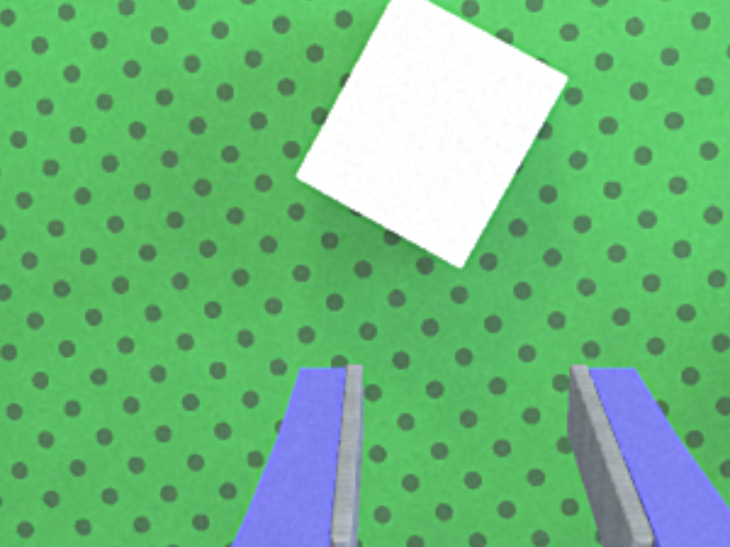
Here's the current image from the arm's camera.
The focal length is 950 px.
| distance camera to point [278, 127] | 12.9 inches. |
| point [30, 127] distance from lens | 13.2 inches. |
| the block located at [431, 127] distance to camera | 10.9 inches. |
| point [212, 526] observed depth | 13.9 inches. |
| the block located at [431, 127] to point [30, 127] dist | 5.9 inches. |
